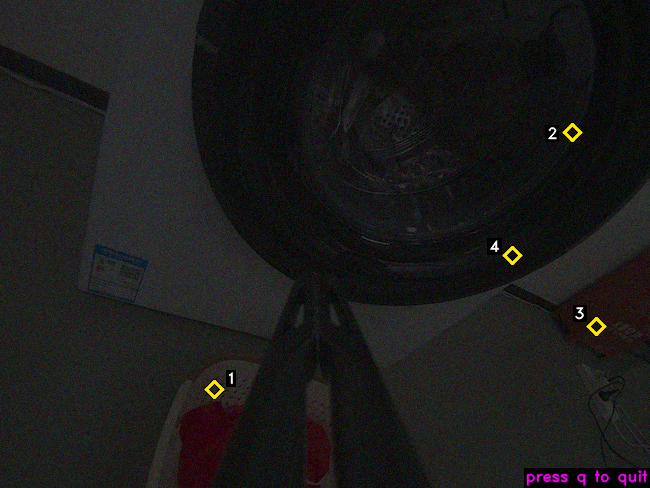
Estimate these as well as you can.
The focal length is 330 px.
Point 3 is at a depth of 112.5 cm.
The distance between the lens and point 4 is 42.5 cm.
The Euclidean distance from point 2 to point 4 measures 15.7 cm.
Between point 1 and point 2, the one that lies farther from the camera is point 1.
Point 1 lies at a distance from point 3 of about 127.5 cm.
